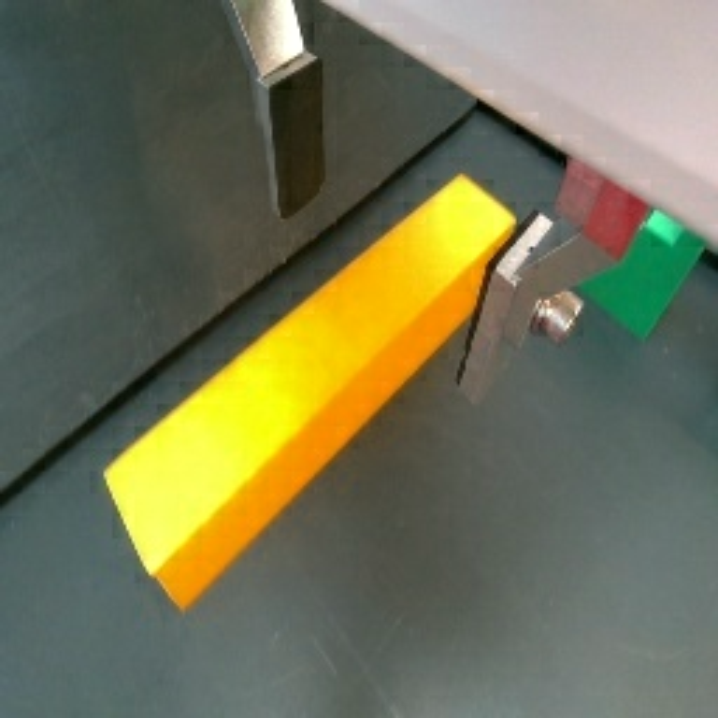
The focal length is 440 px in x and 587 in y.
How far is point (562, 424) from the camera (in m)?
0.21
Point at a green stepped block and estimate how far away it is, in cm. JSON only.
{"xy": [638, 293], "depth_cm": 22.2}
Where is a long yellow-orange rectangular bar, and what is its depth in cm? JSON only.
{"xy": [200, 483], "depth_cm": 15.5}
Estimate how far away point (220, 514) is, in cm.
15.4
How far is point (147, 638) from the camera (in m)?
0.17
